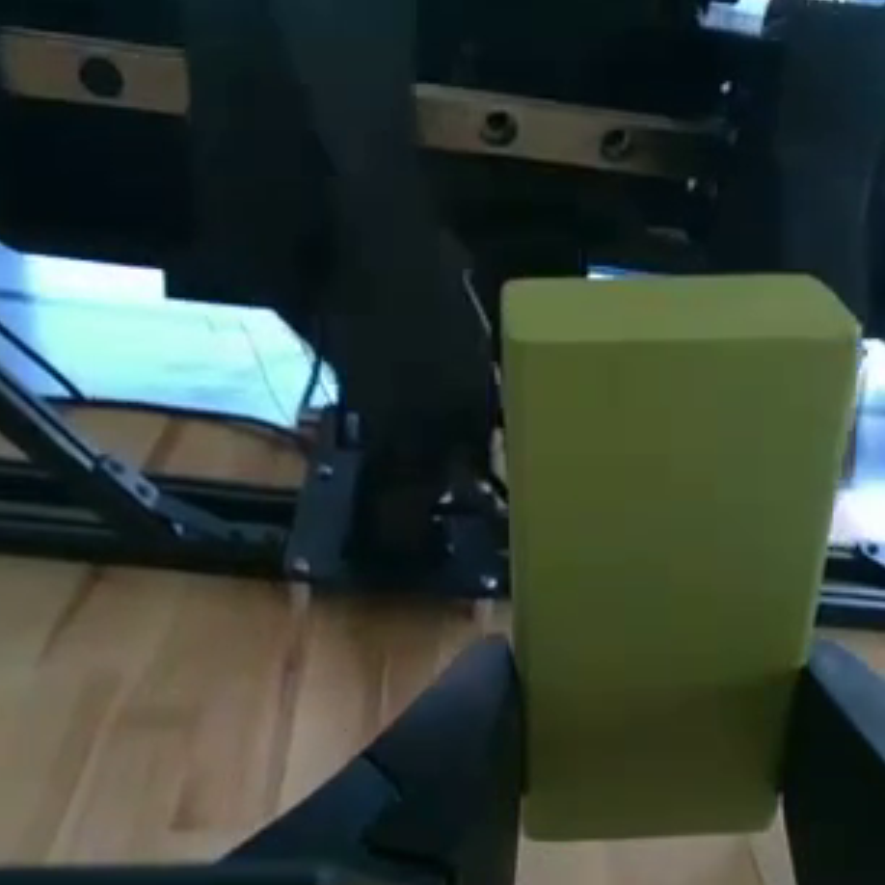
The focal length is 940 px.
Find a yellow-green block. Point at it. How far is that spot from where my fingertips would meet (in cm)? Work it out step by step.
Where the fingertips would meet: at (641, 675), depth ≈ 10.9 cm
Yellow-green block: at (678, 371), depth ≈ 7.7 cm
Ahead = object depth - fingertip depth = 7.7 - 10.9 = -3.2 cm
Right of the fingertips ≈ 0.0 cm
Down from the fingertips ≈ -3.0 cm
Straight-line distance = √(ahead² + right² + down²) = √((-3.2)² + 0.0² + (-3.0)²) = 4.4 cm
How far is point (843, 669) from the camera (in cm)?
9.4
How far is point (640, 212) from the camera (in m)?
0.167
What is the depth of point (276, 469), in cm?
66.4
